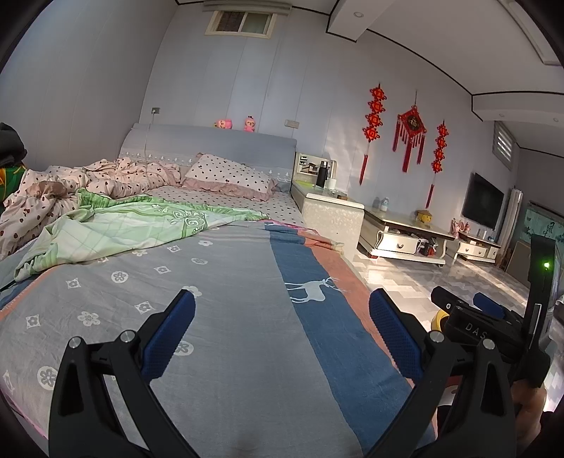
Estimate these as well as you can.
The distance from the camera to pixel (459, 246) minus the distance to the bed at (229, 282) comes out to 2.21 metres.
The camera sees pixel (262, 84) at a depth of 2.11 metres.
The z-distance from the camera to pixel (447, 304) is 0.16 metres.
